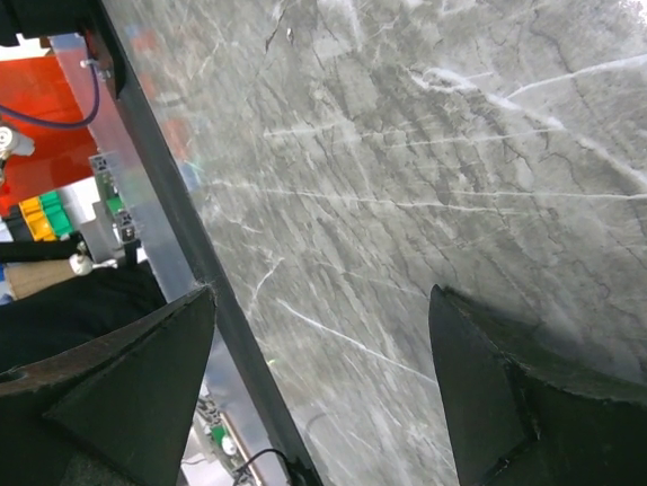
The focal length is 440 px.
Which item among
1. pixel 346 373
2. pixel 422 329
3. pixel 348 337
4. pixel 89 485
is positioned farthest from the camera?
pixel 346 373

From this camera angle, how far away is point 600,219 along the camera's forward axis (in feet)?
0.30

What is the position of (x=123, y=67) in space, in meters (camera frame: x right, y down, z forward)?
(-0.189, -0.167, 0.422)

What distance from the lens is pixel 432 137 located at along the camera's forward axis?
4.89 inches

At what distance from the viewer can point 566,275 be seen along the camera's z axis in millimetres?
104

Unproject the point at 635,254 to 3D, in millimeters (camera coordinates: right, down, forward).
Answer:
(64, 2, 88)

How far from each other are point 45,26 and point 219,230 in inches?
10.89

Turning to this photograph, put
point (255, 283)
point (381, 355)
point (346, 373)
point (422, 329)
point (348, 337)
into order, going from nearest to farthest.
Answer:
point (422, 329) < point (381, 355) < point (348, 337) < point (346, 373) < point (255, 283)

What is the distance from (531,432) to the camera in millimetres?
70

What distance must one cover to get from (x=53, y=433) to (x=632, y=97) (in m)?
0.11

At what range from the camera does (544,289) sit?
4.35 inches

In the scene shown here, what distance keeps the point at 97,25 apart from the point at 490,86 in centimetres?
44.0

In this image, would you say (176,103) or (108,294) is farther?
(108,294)

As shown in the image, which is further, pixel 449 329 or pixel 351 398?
pixel 351 398

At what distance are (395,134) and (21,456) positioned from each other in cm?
11.7

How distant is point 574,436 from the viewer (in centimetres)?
5.7

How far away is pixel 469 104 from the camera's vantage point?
0.359 ft

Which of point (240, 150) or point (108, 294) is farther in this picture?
point (108, 294)

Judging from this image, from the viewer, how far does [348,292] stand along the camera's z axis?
0.669 ft

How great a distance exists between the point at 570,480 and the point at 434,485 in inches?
6.41

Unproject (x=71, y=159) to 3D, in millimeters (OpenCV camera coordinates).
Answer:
(-700, -232, 1243)

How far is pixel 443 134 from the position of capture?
0.12 meters

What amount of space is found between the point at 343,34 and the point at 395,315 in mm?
104
